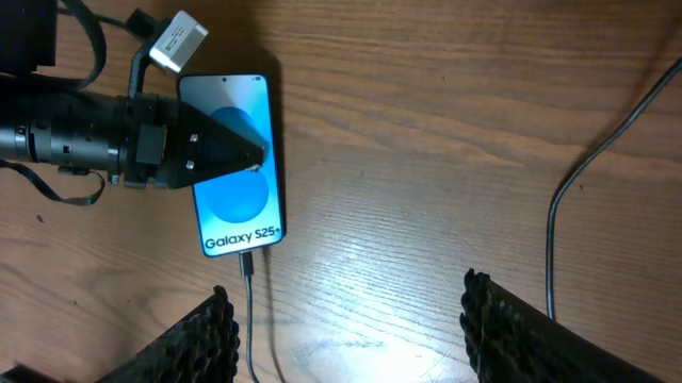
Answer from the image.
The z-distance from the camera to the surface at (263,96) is 30 cm.
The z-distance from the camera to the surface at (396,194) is 30 cm.
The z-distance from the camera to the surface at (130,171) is 23 cm.
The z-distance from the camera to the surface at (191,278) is 38 cm.
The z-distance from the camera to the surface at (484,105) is 27 cm.
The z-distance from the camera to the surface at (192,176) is 26 cm.
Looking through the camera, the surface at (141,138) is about 23 cm away.
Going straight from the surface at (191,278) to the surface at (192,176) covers 17 cm.
